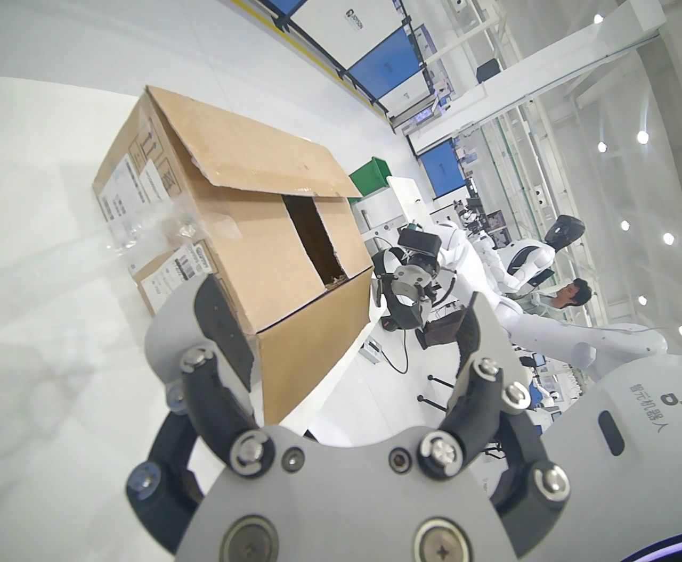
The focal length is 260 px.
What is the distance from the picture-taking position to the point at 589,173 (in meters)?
4.357

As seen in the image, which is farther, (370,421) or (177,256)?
(370,421)

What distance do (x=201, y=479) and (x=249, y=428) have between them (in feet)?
1.066

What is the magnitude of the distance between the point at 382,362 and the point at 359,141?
277.4cm

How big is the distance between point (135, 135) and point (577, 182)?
642.3 cm

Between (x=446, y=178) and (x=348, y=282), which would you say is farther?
(x=446, y=178)

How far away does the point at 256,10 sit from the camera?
6.745 ft

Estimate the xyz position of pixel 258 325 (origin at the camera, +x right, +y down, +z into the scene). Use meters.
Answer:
(-0.081, 0.040, 0.227)

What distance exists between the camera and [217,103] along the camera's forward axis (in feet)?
4.602

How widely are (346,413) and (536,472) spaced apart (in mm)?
1676

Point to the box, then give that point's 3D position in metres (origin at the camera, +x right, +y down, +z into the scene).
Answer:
(229, 223), at (-0.110, -0.054, 0.234)

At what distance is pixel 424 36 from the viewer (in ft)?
13.287

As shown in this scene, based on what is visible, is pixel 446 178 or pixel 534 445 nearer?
pixel 534 445

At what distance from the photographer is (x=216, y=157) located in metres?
0.226

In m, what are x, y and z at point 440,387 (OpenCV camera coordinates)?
(1.050, 1.210, 2.860)

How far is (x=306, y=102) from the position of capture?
2.358 m

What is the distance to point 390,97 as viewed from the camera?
4327mm

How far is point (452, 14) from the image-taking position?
4027 millimetres
